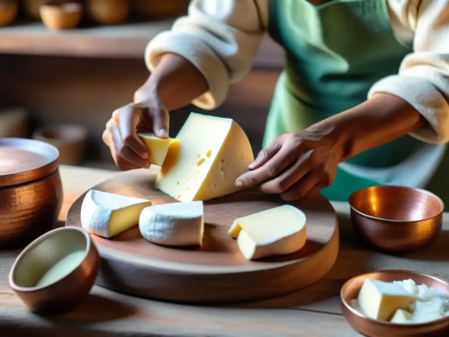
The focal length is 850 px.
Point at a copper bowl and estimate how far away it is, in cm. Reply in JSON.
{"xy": [396, 216], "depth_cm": 126.5}
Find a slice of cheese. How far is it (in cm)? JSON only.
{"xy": [206, 159], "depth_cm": 128.7}
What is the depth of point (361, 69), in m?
1.498
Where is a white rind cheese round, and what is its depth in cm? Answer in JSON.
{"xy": [110, 213], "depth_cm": 112.6}
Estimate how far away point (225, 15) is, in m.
1.513
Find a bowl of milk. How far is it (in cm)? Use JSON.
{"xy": [55, 270], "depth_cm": 108.2}
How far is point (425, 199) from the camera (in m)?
1.252
